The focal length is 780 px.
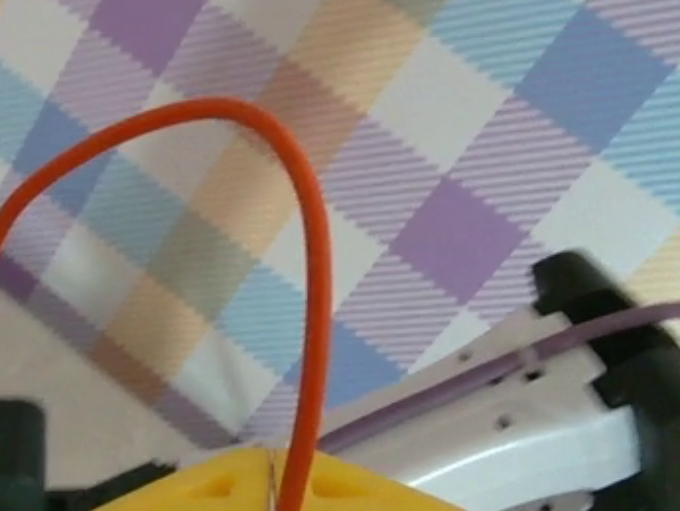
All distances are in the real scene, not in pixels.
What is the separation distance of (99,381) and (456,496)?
0.50 metres

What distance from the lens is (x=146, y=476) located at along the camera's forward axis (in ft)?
1.06

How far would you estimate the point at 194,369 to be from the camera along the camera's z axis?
0.80m

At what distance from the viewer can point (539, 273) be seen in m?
0.34

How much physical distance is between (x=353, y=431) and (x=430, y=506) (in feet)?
0.78

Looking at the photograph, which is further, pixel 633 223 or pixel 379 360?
pixel 379 360

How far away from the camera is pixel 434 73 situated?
0.66 metres

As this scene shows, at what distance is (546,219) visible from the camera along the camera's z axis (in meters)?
0.68

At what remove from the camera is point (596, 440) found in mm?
297

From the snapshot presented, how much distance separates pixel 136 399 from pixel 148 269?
0.13 meters

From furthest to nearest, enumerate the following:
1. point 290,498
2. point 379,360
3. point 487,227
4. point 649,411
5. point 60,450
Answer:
point 379,360
point 487,227
point 60,450
point 649,411
point 290,498

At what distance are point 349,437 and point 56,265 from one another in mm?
569

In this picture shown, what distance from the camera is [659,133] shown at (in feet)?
2.10

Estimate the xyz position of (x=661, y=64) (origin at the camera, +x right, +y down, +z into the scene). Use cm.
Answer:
(25.2, -15.1, 62.2)

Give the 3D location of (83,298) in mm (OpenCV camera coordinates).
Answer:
(-268, 46, 795)

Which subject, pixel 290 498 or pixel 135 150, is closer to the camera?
pixel 290 498

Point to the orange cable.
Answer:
(140, 127)

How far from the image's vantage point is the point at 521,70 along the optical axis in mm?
642
